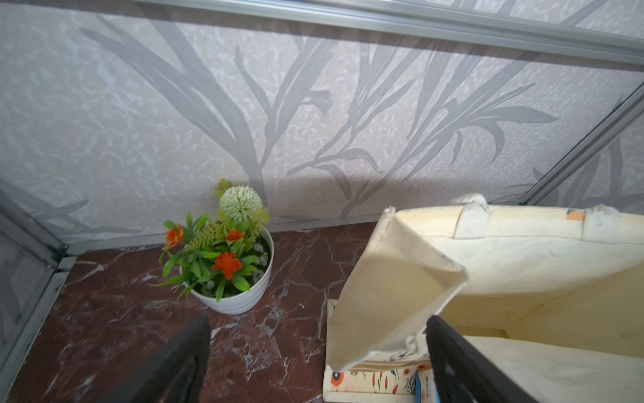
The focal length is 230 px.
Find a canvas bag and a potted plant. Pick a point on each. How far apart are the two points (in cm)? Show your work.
Canvas bag: pixel (553, 263), depth ~ 25.8 cm
Potted plant: pixel (222, 259), depth ~ 27.5 cm
Difference in the image plane ~ 38.7 cm
Depth difference = 27.5 - 25.8 = 1.7 cm
Distance = sqrt(difference in the image plane**2 + depth difference**2) = sqrt(38.7**2 + 1.7**2) = 38.7 cm
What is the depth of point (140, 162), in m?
0.364
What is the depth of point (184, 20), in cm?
25.8
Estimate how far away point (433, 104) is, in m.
0.415
